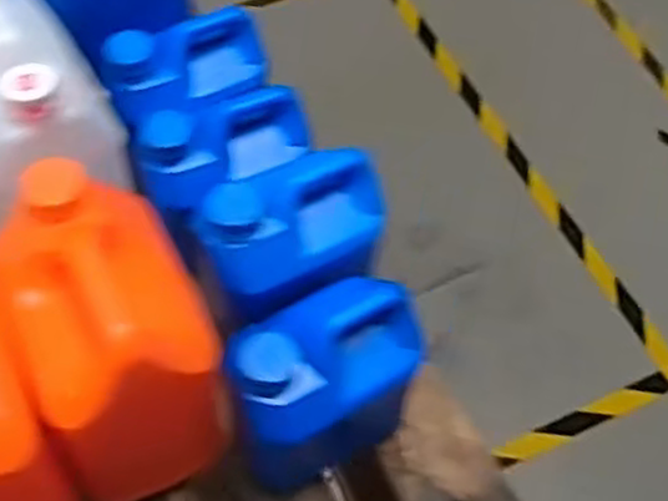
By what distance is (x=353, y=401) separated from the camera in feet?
2.403

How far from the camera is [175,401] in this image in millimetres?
846

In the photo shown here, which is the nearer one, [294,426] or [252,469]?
[294,426]

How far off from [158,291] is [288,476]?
287 millimetres

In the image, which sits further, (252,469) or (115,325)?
(252,469)

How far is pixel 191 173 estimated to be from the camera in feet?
2.678

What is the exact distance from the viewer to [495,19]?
2.155m

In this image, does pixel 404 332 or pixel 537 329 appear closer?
pixel 404 332

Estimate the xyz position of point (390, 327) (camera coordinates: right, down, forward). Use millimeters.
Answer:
(44, 61, 735)

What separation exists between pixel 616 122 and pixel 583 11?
26.8 centimetres

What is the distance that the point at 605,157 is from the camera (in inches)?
81.35

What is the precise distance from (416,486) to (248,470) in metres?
0.155

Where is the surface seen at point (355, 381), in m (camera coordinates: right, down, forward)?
(0.017, 0.104, 0.730)

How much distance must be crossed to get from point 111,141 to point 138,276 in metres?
0.195

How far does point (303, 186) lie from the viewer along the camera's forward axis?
0.746 meters

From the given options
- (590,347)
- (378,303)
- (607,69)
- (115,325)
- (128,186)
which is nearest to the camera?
(115,325)

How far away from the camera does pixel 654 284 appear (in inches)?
80.80

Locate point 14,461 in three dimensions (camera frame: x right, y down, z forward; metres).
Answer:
(-0.217, 0.143, 0.608)

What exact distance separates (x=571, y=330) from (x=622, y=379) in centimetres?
11.7

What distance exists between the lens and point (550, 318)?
66.20 inches

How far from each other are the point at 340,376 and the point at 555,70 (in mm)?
1557

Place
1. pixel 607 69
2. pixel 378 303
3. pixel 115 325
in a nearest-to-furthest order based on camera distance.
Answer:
1. pixel 115 325
2. pixel 378 303
3. pixel 607 69

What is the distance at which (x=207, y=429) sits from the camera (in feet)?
2.795
